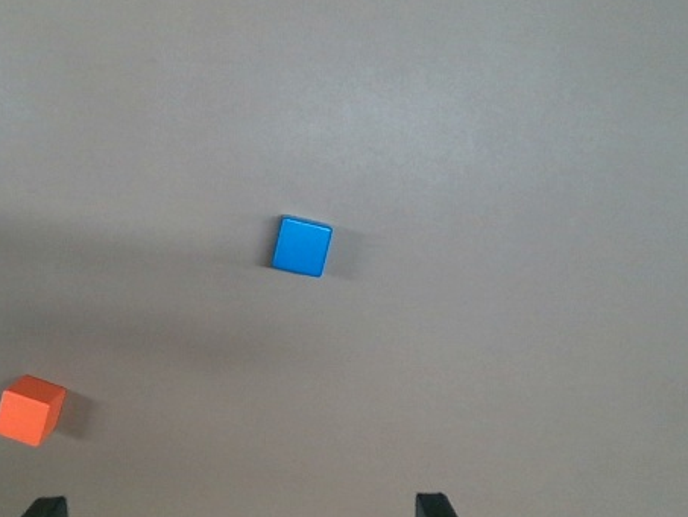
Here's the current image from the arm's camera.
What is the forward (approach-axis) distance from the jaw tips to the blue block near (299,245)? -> Estimated 41 centimetres.
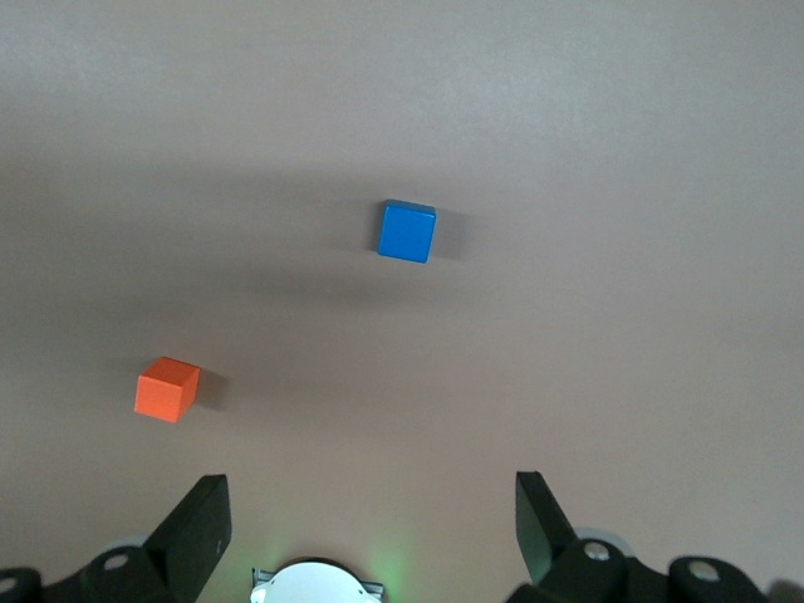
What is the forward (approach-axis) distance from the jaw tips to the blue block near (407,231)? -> Estimated 32 centimetres.
